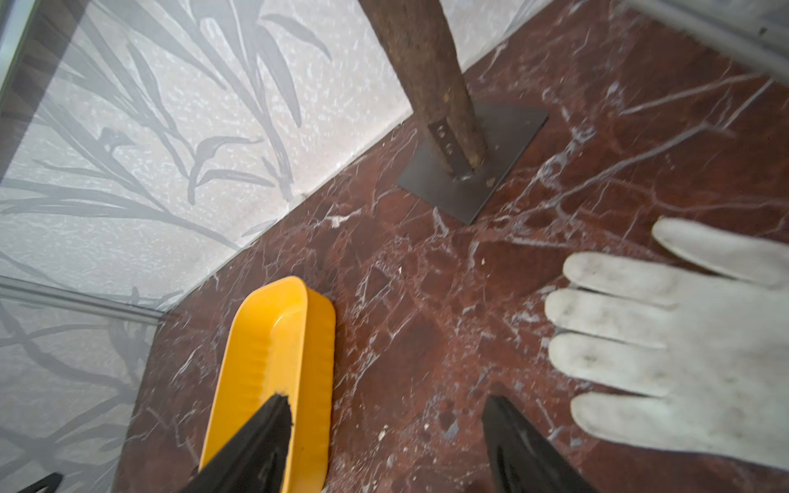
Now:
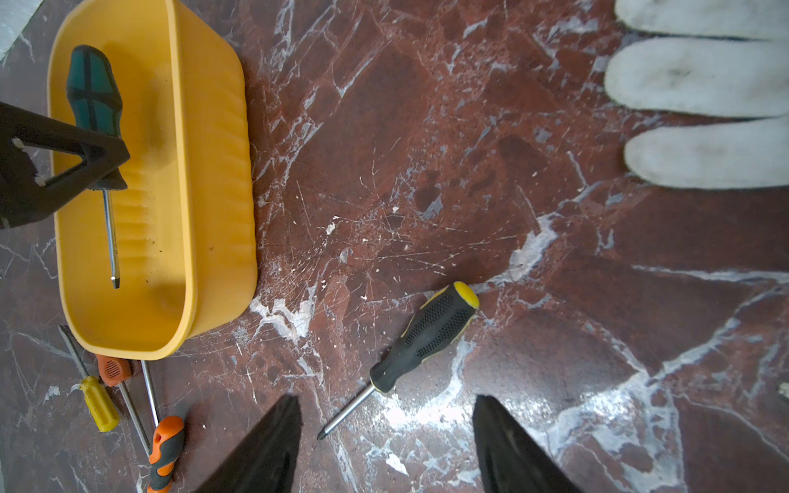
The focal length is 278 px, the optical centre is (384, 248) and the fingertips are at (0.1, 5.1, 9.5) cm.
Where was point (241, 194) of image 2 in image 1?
[325, 402]
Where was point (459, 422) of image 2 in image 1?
out of view
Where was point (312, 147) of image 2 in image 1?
[373, 370]
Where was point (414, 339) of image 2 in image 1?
out of view
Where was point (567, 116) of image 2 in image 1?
[531, 373]
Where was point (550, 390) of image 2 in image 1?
out of view
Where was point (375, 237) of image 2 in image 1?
[413, 448]
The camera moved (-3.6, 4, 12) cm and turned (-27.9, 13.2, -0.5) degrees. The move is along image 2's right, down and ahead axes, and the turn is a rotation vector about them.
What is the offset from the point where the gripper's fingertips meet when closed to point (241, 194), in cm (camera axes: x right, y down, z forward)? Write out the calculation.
Match in image 1: (325, 402)
Lens distortion: small, but non-square pixels can throw off triangulation
Depth by eye: about 21.2 cm
Right of the camera: about -10.9 cm
Down from the camera: about -3.8 cm
From the fingertips = (right, down, depth) - fingertips = (-10.9, -3.8, 21.2) - (0.1, 5.1, 9.5) = (-11.0, -8.9, 11.7) cm
Would the fingertips close on that exact spot? no
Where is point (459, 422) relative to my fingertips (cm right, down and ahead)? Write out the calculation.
Match in image 1: out of view, so can't triangulate
Depth by eye: about 17.5 cm
Right of the camera: about 4.7 cm
Down from the camera: about 10.2 cm
From the fingertips = (right, down, depth) - fingertips = (4.7, 10.2, 17.5) - (0.1, 5.1, 9.5) = (4.6, 5.1, 8.0) cm
Would the fingertips close on that exact spot? no
